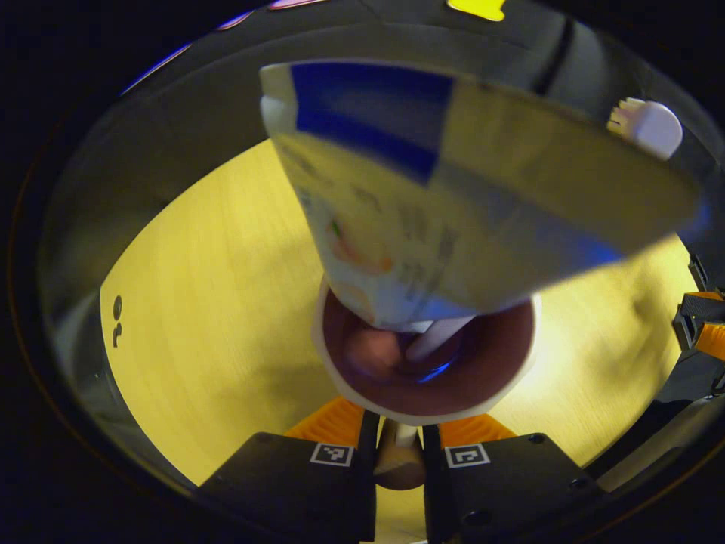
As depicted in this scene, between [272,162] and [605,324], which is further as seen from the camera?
[272,162]

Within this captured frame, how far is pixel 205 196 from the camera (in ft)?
1.059

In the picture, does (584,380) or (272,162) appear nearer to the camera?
(584,380)

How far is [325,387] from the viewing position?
0.198 meters

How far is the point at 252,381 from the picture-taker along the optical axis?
20.9 cm

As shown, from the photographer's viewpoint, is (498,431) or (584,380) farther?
(584,380)

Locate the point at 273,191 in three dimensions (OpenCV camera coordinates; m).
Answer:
(-0.122, -0.121, 0.293)

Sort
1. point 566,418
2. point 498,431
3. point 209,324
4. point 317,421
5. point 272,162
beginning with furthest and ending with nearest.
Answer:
point 272,162, point 209,324, point 566,418, point 317,421, point 498,431

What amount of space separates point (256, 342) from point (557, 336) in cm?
30.5

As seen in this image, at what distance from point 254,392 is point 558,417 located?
316 mm

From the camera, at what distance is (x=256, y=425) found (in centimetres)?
19.0

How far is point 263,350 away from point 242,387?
0.194 ft

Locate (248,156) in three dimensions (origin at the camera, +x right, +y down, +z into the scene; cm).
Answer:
(-20.4, -22.0, 33.7)

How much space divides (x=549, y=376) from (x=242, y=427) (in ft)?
1.079

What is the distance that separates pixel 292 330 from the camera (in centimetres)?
22.2

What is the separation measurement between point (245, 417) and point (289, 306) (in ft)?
0.507

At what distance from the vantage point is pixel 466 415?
2.68 inches

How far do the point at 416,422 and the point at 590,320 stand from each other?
0.806 feet

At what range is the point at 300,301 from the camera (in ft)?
0.759

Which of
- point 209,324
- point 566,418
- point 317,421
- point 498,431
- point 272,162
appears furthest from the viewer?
point 272,162

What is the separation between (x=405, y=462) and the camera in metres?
0.065

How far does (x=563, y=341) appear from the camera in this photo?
169mm

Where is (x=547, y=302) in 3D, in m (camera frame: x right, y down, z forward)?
(0.182, 0.034, 0.188)
